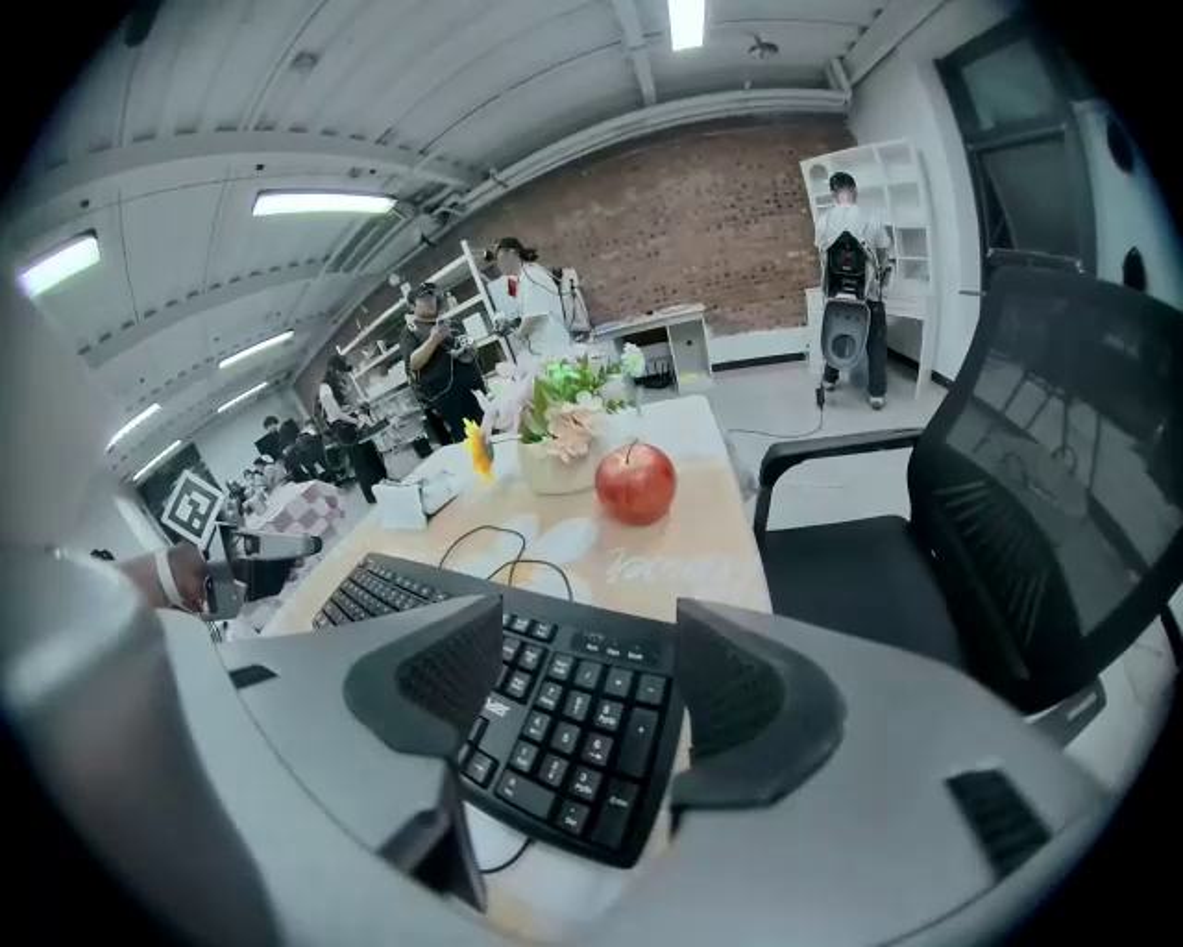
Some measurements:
Q: How far away does the apple at x=636, y=481 sit from the point where this was shot? Tell me briefly.
A: Around 24.6cm.
Q: Does the apple at x=636, y=481 have a width larger than 4cm?
A: Yep
